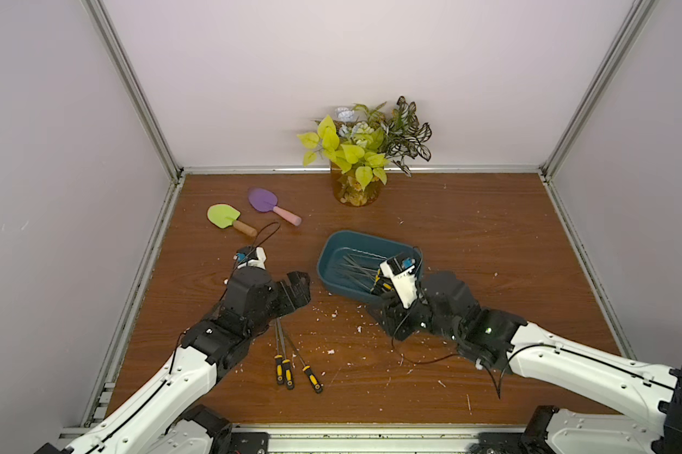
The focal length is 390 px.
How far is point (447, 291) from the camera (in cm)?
60.2
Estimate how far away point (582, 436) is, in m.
0.581
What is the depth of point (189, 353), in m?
0.559
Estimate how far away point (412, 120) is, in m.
0.979
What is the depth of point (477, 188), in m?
1.211
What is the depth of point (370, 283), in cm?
98.1
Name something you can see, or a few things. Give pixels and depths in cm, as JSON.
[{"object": "amber vase with plants", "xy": [362, 141], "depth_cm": 103.8}, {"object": "purple toy shovel", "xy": [266, 202], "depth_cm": 116.8}, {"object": "green toy shovel", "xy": [225, 217], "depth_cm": 112.6}]
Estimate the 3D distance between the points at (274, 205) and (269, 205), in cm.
1.7
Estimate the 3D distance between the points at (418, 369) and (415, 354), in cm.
3.5
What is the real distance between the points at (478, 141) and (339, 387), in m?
0.785
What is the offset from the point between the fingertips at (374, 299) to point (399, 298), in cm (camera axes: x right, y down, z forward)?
3.7, -2.3, -9.1
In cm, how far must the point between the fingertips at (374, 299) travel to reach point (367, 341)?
15.3
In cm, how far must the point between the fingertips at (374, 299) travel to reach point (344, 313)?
17.1
